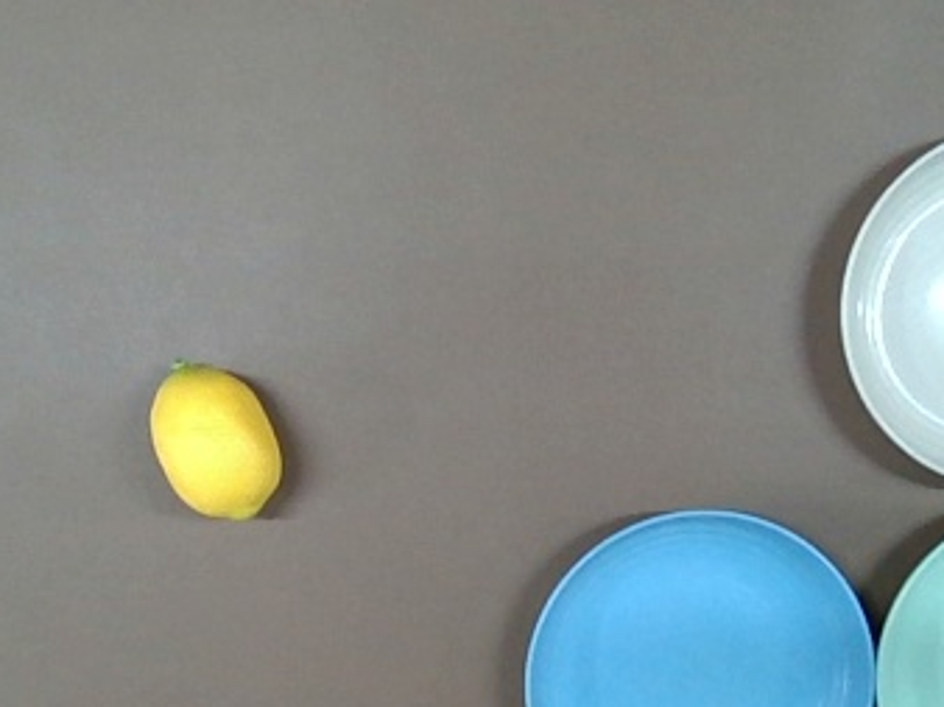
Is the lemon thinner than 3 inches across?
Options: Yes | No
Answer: Yes
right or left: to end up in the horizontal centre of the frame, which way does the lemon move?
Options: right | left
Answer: right
